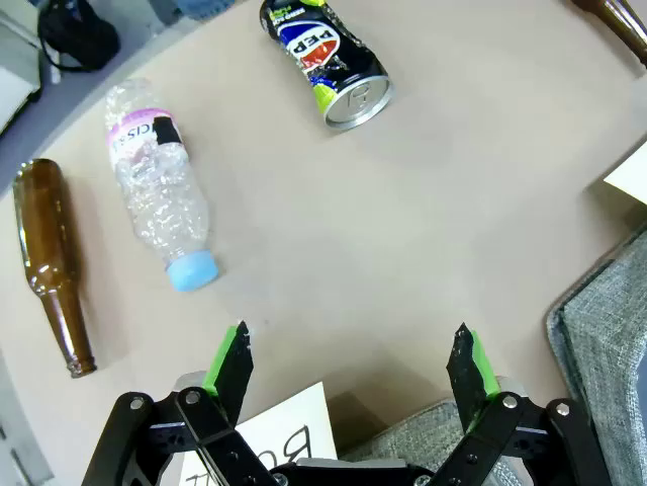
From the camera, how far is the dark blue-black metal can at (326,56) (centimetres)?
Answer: 21.1 cm, roughly.
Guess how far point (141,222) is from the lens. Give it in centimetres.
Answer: Point (141,222) sits about 22.3 cm away.
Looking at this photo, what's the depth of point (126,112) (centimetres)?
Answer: Roughly 22.9 cm.
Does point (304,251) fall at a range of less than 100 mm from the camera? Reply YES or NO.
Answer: NO.
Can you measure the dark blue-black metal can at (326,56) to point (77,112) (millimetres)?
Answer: approx 1679 mm
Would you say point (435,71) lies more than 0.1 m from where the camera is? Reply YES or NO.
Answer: YES.
